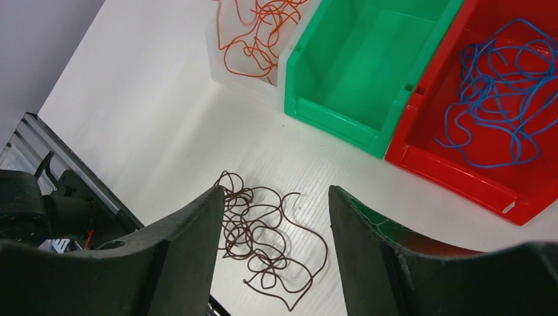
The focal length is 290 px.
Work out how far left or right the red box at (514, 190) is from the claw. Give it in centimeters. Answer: I'd say 18.8 centimeters right.
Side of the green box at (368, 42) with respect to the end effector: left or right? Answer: I'm going with right.
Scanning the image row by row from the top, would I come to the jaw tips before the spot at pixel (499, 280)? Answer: Yes.
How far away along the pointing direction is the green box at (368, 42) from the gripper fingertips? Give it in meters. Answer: The green box at (368, 42) is 0.238 meters ahead.
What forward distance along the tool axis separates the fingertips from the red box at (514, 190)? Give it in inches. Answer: 1.6 inches.
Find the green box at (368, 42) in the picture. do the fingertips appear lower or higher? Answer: The fingertips are lower in the picture.
